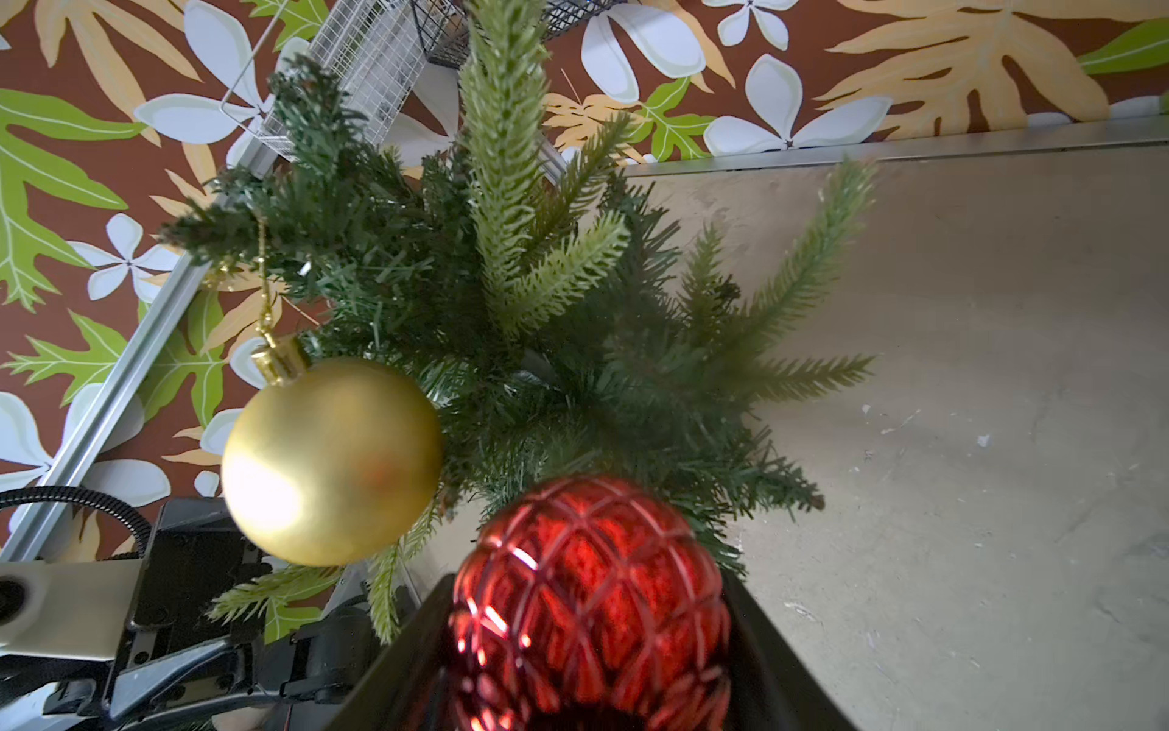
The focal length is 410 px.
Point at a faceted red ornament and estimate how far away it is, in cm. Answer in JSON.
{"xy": [590, 620], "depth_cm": 6.6}
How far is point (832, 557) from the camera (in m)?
0.315
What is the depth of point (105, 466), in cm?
54.9
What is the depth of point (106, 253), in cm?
50.1
